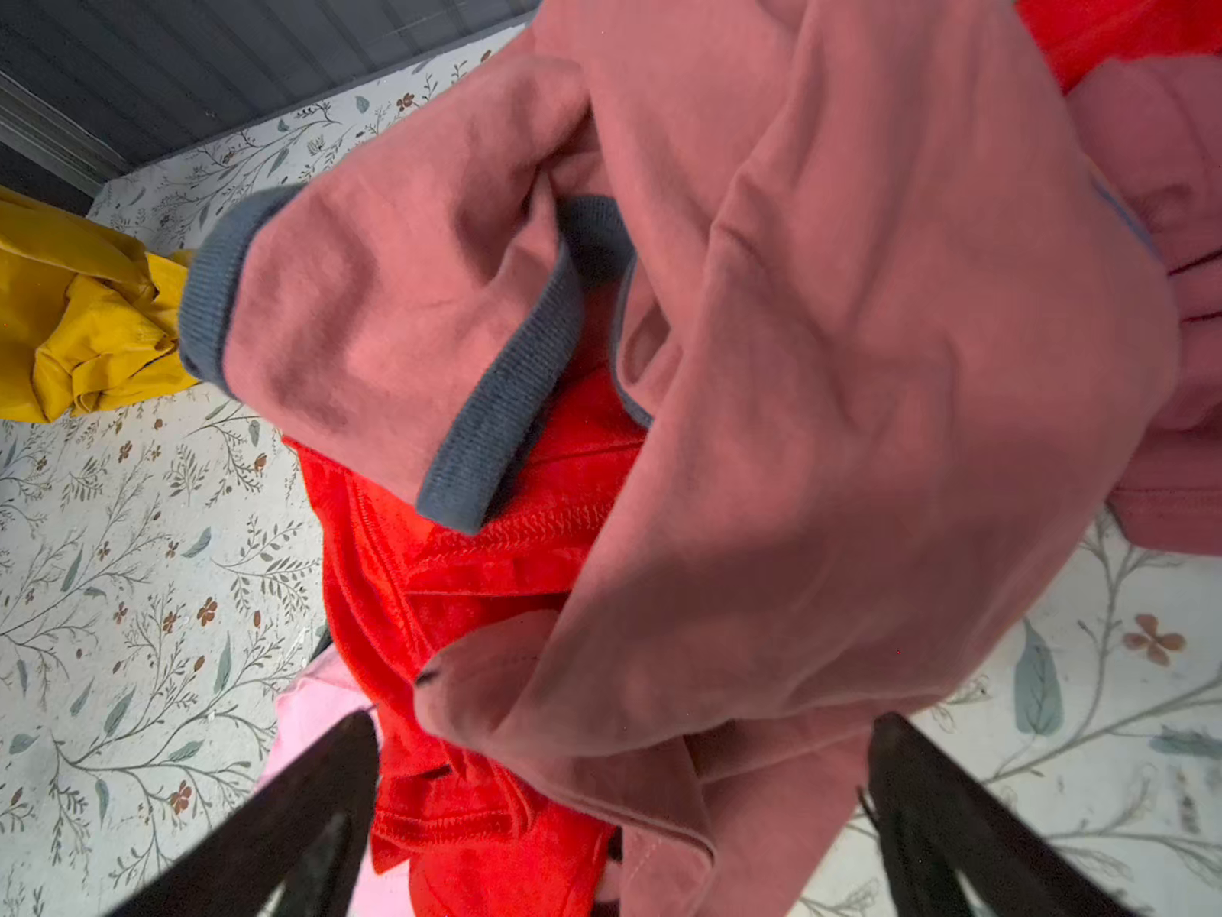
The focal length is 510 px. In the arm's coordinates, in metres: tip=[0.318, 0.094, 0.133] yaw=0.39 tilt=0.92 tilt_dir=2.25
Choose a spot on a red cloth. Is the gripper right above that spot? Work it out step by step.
Red cloth: at (500, 851)
Going straight down, the gripper lands at: (646, 734)
Offset right in the image ≈ -0.072 m
Offset up in the image ≈ -0.038 m
Image right, in the arm's axes = (cos(yaw), sin(yaw)) = (cos(0.39), sin(0.39)) = (0.925, 0.380)
Image up, in the arm's axes = (-sin(yaw), cos(yaw)) = (-0.380, 0.925)
Move = offset right × image right + offset up × image up = -0.072 × (0.925, 0.380) + (-0.038) × (-0.380, 0.925) = (-0.052, -0.063) m
Target = tip + move = (0.318, 0.094) + (-0.052, -0.063) = (0.266, 0.031) m
Distance to move = √((-0.052)² + (-0.063)²) = 0.082 m
Lined up (within 0.02 m)? 0.082 ≥ 0.02, so no
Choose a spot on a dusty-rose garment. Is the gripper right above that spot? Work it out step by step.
Dusty-rose garment: at (892, 313)
Going straight down, the gripper lands at: (646, 734)
Offset right in the image ≈ 0.063 m
Offset up in the image ≈ 0.084 m
Image right, in the arm's axes = (cos(yaw), sin(yaw)) = (cos(0.39), sin(0.39)) = (0.925, 0.380)
Image up, in the arm's axes = (-sin(yaw), cos(yaw)) = (-0.380, 0.925)
Move = offset right × image right + offset up × image up = 0.063 × (0.925, 0.380) + 0.084 × (-0.380, 0.925) = (0.026, 0.102) m
Target = tip + move = (0.318, 0.094) + (0.026, 0.102) = (0.344, 0.196) m
Distance to move = √(0.026² + 0.102²) = 0.105 m
Lined up (within 0.02 m)? 0.105 ≥ 0.02, so no
